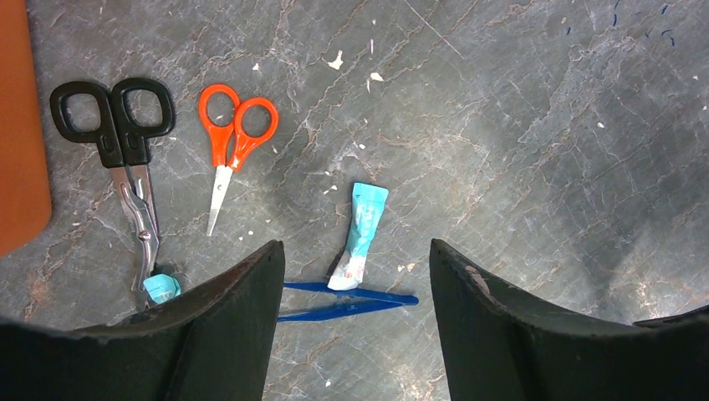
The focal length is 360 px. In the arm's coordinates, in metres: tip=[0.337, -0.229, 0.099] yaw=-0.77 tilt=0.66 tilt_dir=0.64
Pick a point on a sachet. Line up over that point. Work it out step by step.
Sachet: pixel (361, 234)
Spot straight below the gripper: (340, 199)
Offset right in the image: about 0.012 m
Offset up in the image: about -0.021 m
Image right, in the arm's axes = (cos(yaw), sin(yaw)) = (cos(-0.77), sin(-0.77)) = (0.718, -0.696)
Image up, in the arm's axes = (-sin(yaw), cos(yaw)) = (0.696, 0.718)
Move = offset right * image right + offset up * image up = 0.012 * (0.718, -0.696) + (-0.021) * (0.696, 0.718) = (-0.006, -0.023) m
Goal = tip + move = (0.337, -0.229) + (-0.006, -0.023) = (0.331, -0.252) m
Length of the move = sqrt((-0.006)^2 + (-0.023)^2) = 0.024 m
Lined up already (within 0.02 m)? 0.024 >= 0.02, so no
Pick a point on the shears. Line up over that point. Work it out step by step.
Shears: pixel (112, 125)
Spot straight below the gripper: (340, 199)
Offset right in the image: about -0.127 m
Offset up in the image: about 0.049 m
Image right, in the arm's axes = (cos(yaw), sin(yaw)) = (cos(-0.77), sin(-0.77)) = (0.718, -0.696)
Image up, in the arm's axes = (-sin(yaw), cos(yaw)) = (0.696, 0.718)
Move = offset right * image right + offset up * image up = -0.127 * (0.718, -0.696) + 0.049 * (0.696, 0.718) = (-0.057, 0.124) m
Goal = tip + move = (0.337, -0.229) + (-0.057, 0.124) = (0.280, -0.105) m
Length of the move = sqrt((-0.057)^2 + 0.124^2) = 0.136 m
Lined up already (within 0.02 m)? 0.136 >= 0.02, so no
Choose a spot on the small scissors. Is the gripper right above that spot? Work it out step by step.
Small scissors: pixel (236, 134)
Spot straight below the gripper: (340, 199)
Offset right in the image: about -0.060 m
Offset up in the image: about 0.042 m
Image right, in the arm's axes = (cos(yaw), sin(yaw)) = (cos(-0.77), sin(-0.77)) = (0.718, -0.696)
Image up, in the arm's axes = (-sin(yaw), cos(yaw)) = (0.696, 0.718)
Move = offset right * image right + offset up * image up = -0.060 * (0.718, -0.696) + 0.042 * (0.696, 0.718) = (-0.014, 0.072) m
Goal = tip + move = (0.337, -0.229) + (-0.014, 0.072) = (0.323, -0.157) m
Length of the move = sqrt((-0.014)^2 + 0.072^2) = 0.073 m
Lined up (within 0.02 m)? 0.073 >= 0.02, so no
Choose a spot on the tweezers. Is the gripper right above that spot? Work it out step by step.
Tweezers: pixel (368, 307)
Spot straight below the gripper: (340, 199)
Offset right in the image: about 0.018 m
Offset up in the image: about -0.077 m
Image right, in the arm's axes = (cos(yaw), sin(yaw)) = (cos(-0.77), sin(-0.77)) = (0.718, -0.696)
Image up, in the arm's axes = (-sin(yaw), cos(yaw)) = (0.696, 0.718)
Move = offset right * image right + offset up * image up = 0.018 * (0.718, -0.696) + (-0.077) * (0.696, 0.718) = (-0.041, -0.068) m
Goal = tip + move = (0.337, -0.229) + (-0.041, -0.068) = (0.296, -0.297) m
Length of the move = sqrt((-0.041)^2 + (-0.068)^2) = 0.079 m
Lined up (within 0.02 m)? 0.079 >= 0.02, so no
